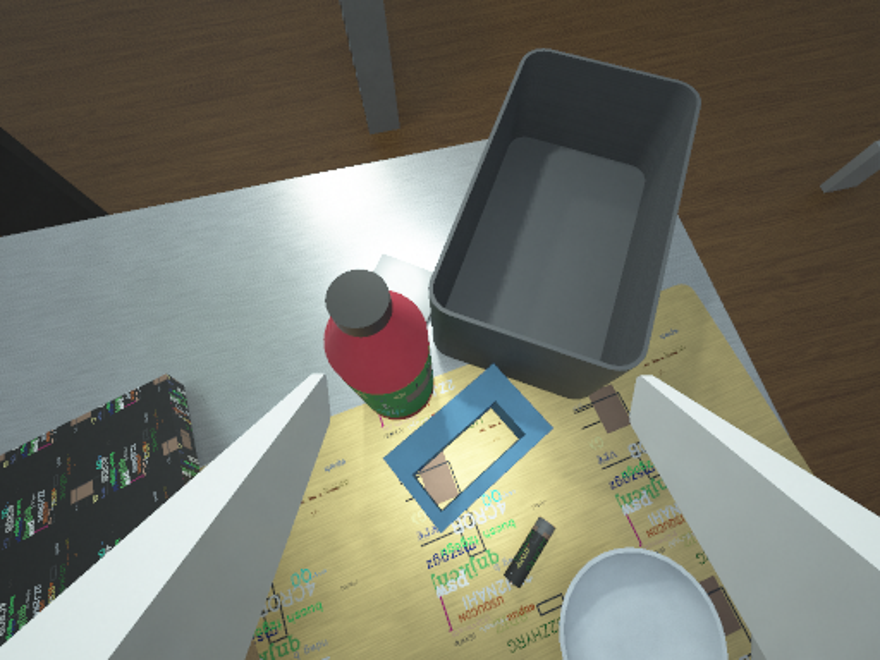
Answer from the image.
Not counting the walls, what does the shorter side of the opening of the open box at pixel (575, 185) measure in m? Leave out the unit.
0.14
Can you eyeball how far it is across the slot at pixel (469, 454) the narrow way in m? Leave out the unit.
0.03
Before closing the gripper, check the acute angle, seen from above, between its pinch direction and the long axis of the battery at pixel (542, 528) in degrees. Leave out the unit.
54
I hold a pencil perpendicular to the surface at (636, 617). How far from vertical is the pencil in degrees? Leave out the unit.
0
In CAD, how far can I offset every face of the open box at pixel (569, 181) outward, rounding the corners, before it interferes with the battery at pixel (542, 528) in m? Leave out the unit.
0.10
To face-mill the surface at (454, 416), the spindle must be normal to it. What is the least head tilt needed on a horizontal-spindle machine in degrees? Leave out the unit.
90
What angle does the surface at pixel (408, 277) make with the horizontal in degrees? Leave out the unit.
0
